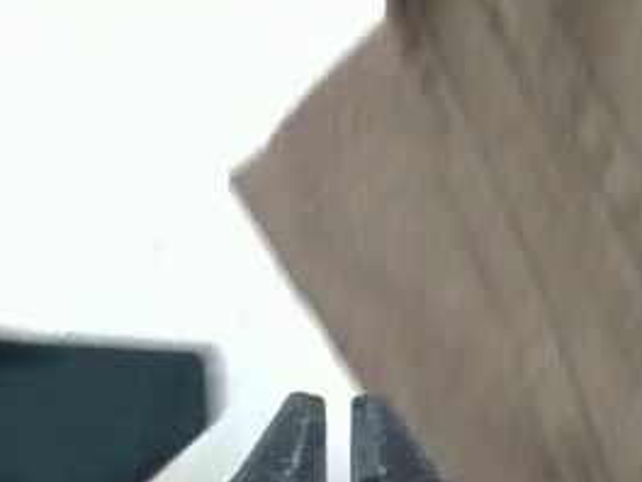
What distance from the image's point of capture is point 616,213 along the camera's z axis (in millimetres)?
236

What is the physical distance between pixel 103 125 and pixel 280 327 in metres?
0.093

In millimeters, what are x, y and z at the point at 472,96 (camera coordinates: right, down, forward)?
(36, -34, 250)

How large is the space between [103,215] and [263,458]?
22.9cm

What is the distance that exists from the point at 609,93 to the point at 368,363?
0.083 m

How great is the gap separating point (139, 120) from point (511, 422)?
6.02 inches

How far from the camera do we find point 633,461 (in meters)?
0.227

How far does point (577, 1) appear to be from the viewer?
0.744 ft

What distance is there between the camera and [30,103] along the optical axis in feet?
1.162

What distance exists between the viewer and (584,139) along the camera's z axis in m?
0.237

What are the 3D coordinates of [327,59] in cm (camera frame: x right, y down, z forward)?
(0.2, -4.8, 28.9)

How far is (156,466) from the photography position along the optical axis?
0.475 ft

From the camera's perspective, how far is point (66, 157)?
1.127ft

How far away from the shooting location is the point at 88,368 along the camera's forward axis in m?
0.151

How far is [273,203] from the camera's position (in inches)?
10.74

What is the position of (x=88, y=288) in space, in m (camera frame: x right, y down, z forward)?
(-0.073, 0.015, 0.335)
